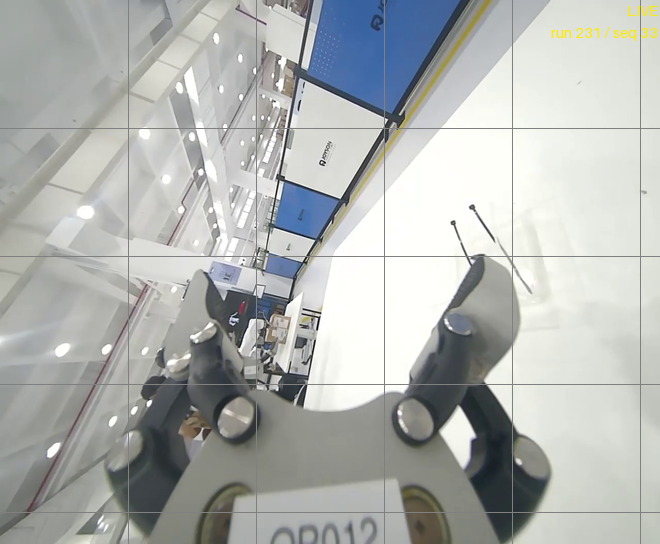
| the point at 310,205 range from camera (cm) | 360 |
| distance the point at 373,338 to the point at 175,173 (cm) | 561 |
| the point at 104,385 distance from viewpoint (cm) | 417 |
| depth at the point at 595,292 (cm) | 17 |
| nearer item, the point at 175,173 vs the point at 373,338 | point at 373,338 |
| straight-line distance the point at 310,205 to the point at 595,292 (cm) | 358 |
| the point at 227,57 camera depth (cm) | 464 |
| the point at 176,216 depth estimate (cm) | 504 |
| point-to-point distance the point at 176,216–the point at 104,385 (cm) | 348 |
